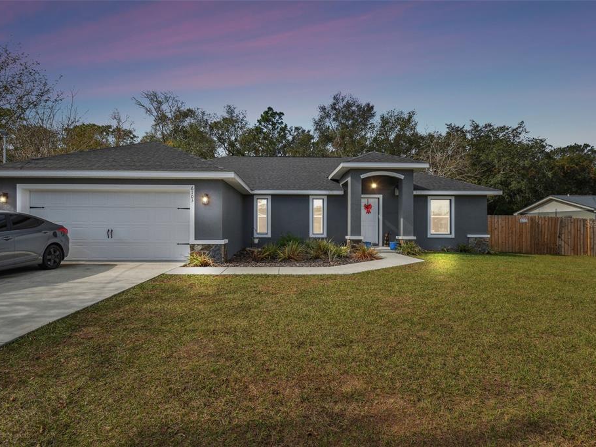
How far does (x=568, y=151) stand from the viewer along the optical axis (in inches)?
1727

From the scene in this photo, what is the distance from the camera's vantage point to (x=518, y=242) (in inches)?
586

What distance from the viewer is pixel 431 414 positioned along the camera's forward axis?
226cm

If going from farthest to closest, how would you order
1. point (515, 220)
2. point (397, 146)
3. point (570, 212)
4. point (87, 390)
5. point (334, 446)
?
point (397, 146) > point (570, 212) > point (515, 220) > point (87, 390) > point (334, 446)

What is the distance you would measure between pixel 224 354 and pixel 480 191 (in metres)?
13.7

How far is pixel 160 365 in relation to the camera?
289 cm

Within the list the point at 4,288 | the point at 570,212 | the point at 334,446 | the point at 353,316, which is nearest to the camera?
the point at 334,446

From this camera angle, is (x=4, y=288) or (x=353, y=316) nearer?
(x=353, y=316)

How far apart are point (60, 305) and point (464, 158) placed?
28888 millimetres

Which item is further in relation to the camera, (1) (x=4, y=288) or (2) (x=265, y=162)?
(2) (x=265, y=162)

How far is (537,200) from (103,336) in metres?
32.9

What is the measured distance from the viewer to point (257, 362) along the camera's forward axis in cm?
300

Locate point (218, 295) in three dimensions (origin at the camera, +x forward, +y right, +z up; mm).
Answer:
(5430, -1455, -1319)

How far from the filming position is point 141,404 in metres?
2.28

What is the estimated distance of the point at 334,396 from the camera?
8.10 feet

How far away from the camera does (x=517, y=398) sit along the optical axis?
249 cm

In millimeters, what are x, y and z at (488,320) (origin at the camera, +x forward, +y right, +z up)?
(4339, 2678, -1361)

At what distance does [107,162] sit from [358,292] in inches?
341

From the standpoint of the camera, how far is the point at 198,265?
346 inches

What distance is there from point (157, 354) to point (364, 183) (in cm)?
1174

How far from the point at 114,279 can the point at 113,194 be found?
3.83 meters

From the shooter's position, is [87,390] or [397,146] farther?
[397,146]

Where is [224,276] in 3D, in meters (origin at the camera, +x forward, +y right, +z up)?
(7.22, -1.79, -1.29)
